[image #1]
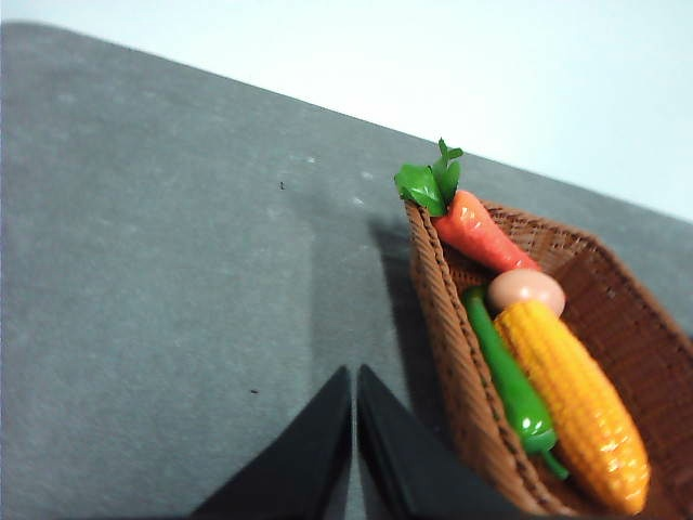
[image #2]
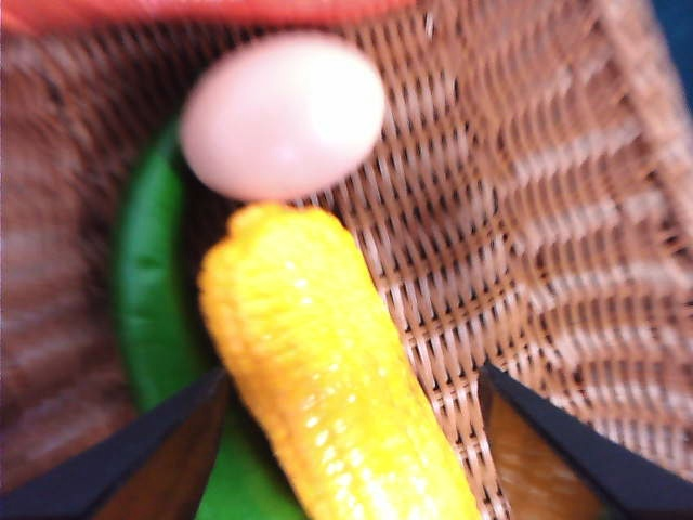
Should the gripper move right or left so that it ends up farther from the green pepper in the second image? Right
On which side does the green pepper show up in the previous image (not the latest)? Right
